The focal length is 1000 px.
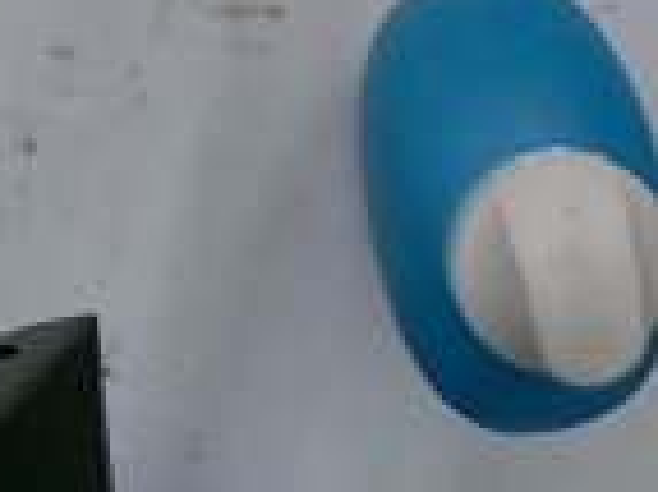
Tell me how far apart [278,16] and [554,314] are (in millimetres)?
215

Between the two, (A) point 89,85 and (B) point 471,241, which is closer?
(B) point 471,241

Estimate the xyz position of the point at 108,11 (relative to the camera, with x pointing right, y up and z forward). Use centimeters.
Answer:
(-6.9, 7.3, 33.0)

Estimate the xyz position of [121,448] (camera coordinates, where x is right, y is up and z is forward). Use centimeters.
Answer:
(-7.1, -7.0, 34.2)

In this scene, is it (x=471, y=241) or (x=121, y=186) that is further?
(x=121, y=186)

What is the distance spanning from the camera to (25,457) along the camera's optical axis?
0.085m

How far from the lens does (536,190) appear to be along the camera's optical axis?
0.468 feet

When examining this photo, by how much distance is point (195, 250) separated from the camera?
336 millimetres

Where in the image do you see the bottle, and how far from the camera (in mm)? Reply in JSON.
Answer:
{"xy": [490, 149], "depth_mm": 160}

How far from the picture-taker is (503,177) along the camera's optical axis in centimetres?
14.7

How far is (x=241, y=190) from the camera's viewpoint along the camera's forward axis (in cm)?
33.4

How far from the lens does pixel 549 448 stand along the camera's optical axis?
0.339 meters

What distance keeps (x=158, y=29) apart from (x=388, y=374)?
134mm

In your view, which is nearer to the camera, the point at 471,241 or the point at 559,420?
the point at 471,241

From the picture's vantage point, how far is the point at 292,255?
0.335 meters

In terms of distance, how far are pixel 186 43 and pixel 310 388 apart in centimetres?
11.9

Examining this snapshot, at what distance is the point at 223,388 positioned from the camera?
0.339 meters
